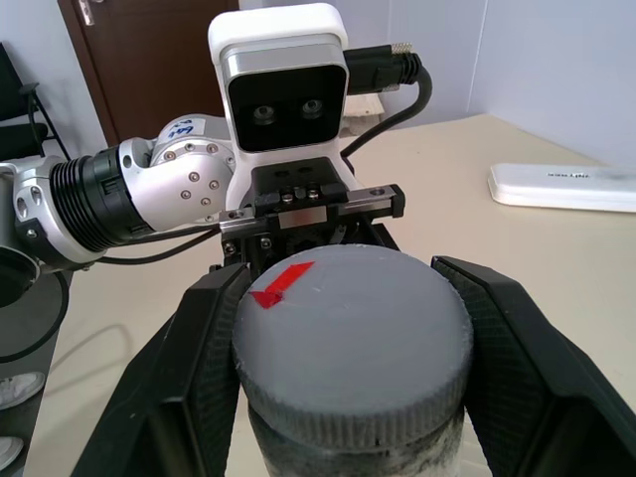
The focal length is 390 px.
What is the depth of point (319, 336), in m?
0.07
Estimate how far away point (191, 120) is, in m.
0.24
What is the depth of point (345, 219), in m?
0.16
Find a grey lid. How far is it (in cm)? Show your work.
Location: (354, 365)
Endpoints: (235, 347), (471, 347)
Size in the image = 471 - 235 = 236 px
True size: about 4.4 cm
Distance = focal length * true size / size in the image = 390 * 4.4 / 236 = 7.3 cm
